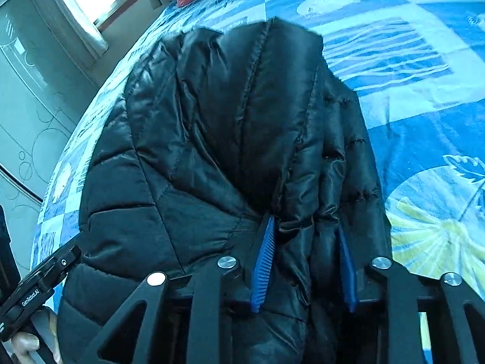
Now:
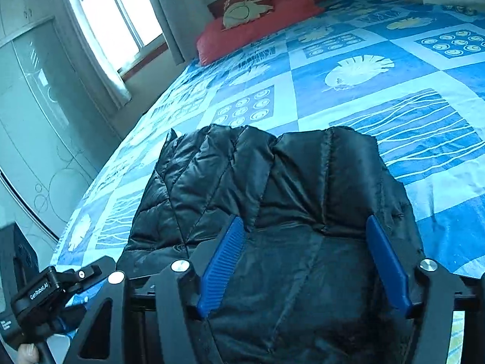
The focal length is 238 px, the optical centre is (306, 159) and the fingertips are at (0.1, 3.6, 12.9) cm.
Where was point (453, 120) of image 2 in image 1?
[418, 44]
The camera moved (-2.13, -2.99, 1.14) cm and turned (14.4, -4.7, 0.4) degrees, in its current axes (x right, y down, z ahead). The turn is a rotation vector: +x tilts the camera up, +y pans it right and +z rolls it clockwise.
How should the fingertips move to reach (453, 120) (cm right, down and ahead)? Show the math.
In image 1: (418, 44)
Lens distortion: too large to triangulate
Depth ≈ 23.5 cm
Right of the camera ≈ 17.2 cm
Down from the camera ≈ -4.6 cm
Offset = (right, down, depth) − fingertips = (17.2, -4.6, 23.5) − (0.1, 3.6, 12.9) = (17.1, -8.2, 10.6) cm
Between the fingers? no
